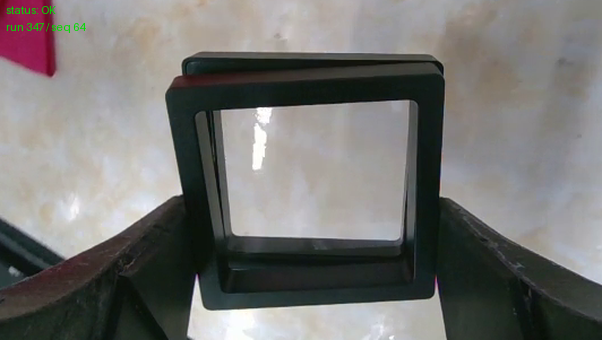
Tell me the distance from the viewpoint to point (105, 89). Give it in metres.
around 0.282 meters

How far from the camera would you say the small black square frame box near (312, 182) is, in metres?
around 0.232 meters

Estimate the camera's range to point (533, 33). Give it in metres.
around 0.165 meters

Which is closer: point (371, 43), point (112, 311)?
point (112, 311)

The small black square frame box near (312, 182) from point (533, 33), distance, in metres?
around 0.115 meters

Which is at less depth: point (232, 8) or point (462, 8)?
point (462, 8)

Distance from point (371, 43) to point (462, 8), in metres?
around 0.038 meters

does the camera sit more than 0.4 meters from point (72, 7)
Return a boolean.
false

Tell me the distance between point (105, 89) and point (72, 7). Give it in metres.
around 0.049 meters

